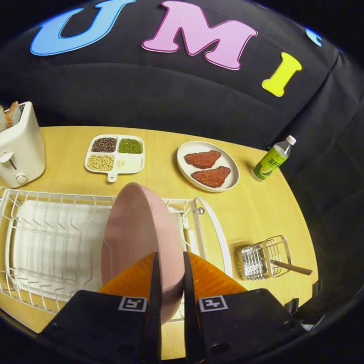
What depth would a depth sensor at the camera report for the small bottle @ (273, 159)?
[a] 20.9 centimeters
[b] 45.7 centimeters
[b] 45.7 centimeters
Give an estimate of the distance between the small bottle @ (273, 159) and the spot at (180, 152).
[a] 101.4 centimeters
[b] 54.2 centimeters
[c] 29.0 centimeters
[c] 29.0 centimeters
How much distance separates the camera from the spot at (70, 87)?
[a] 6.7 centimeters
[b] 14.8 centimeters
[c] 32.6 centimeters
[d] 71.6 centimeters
[c] 32.6 centimeters
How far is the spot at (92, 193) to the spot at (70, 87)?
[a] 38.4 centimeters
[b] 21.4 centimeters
[a] 38.4 centimeters
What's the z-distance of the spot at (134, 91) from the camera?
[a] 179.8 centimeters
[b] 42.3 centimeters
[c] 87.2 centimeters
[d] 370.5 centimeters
[b] 42.3 centimeters
